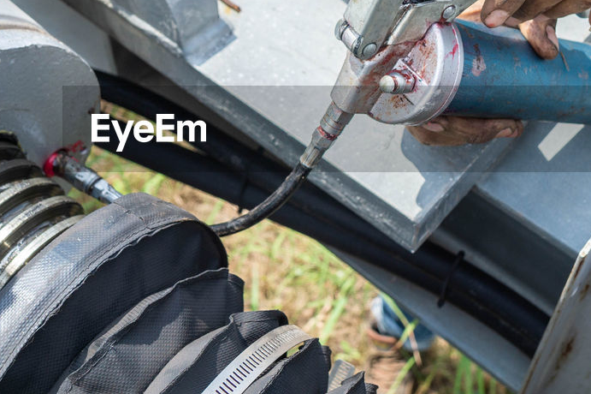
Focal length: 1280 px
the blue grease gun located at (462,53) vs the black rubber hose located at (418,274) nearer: The blue grease gun.
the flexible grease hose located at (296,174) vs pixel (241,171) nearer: The flexible grease hose located at (296,174).
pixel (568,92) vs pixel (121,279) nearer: Pixel (121,279).
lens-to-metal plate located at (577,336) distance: 35 inches.
